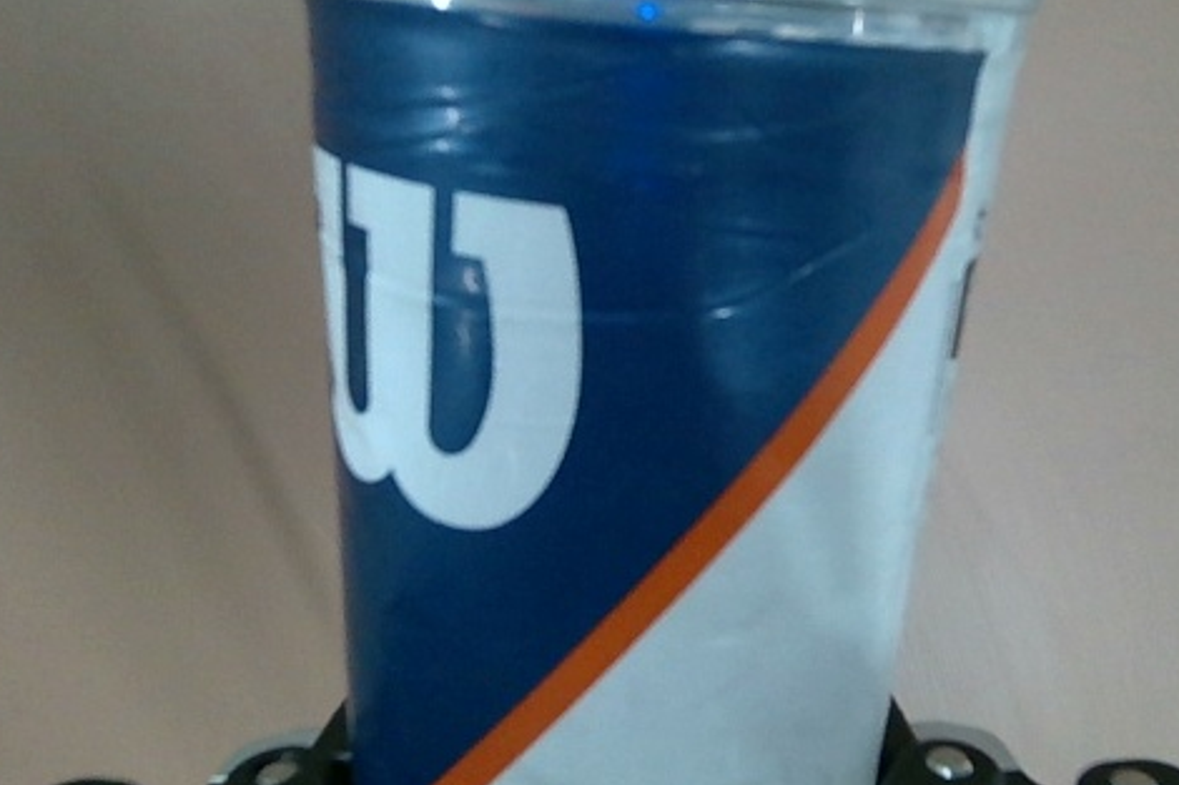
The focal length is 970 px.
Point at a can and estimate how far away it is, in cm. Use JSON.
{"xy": [653, 189], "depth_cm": 8.3}
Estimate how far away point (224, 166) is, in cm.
28.1
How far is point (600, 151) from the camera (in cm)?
8.2
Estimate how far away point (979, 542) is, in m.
0.271
